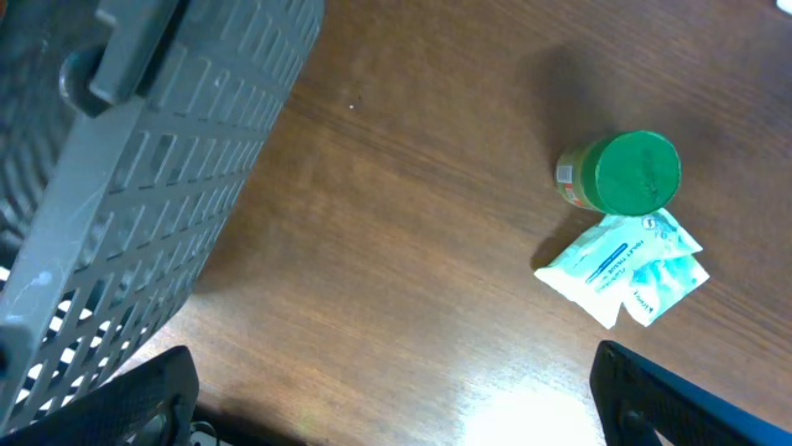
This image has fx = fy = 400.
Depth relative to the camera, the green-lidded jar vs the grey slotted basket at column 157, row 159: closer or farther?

farther

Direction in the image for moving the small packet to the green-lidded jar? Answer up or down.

up

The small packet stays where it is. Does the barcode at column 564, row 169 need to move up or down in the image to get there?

down

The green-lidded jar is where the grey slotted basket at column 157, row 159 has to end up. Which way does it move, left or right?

right

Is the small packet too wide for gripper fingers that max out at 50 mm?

yep

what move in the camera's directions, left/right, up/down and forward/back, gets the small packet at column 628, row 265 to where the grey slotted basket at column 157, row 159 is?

left 314 mm, up 67 mm, back 172 mm

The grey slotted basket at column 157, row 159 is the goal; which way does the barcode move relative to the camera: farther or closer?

closer

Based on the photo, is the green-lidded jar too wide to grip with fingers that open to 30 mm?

yep

